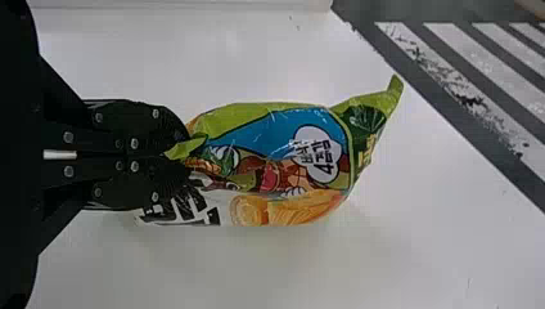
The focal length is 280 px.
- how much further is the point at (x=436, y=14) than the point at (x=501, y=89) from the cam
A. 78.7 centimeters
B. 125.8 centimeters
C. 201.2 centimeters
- A
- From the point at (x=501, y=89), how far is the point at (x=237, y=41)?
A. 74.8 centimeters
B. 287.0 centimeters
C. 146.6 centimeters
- B
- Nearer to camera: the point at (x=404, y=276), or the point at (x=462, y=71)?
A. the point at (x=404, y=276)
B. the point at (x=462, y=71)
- A
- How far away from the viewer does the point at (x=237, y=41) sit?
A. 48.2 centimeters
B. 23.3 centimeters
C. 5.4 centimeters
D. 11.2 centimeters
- A
